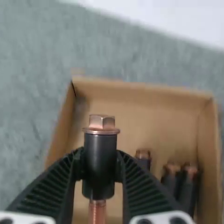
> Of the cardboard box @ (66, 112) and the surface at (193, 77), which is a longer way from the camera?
The surface at (193, 77)
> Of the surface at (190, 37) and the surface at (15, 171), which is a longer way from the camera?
The surface at (190, 37)
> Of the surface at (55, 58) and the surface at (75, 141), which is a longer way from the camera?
The surface at (55, 58)
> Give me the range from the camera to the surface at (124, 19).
Roughly 33.0 cm
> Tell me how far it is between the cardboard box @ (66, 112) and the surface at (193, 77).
Roughly 17.8 cm
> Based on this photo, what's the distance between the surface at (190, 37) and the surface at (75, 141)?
Roughly 22.9 cm
